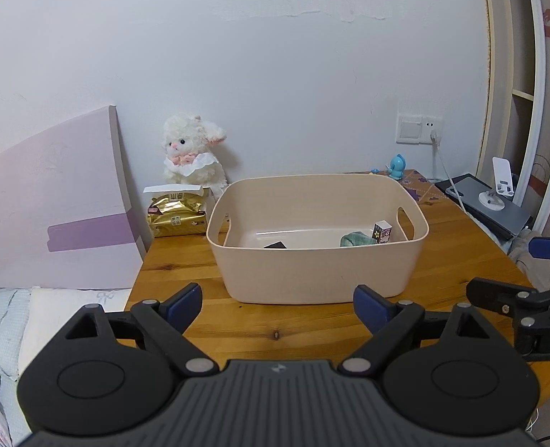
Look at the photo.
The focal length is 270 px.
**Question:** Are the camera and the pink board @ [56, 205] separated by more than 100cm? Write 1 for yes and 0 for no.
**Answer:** 0

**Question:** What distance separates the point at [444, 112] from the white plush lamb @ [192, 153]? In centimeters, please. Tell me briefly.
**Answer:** I'd say 74.3cm.

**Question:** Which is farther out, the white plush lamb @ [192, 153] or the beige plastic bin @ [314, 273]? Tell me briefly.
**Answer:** The white plush lamb is deeper.

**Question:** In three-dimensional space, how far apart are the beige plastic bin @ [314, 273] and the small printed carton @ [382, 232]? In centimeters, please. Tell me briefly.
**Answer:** Looks like 17.4cm.

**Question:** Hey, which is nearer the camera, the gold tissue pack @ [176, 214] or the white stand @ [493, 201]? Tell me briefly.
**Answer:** The gold tissue pack is in front.

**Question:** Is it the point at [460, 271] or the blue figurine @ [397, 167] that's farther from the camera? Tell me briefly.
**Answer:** The blue figurine @ [397, 167] is deeper.

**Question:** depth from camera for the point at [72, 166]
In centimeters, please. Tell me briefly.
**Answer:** Around 57.5cm.

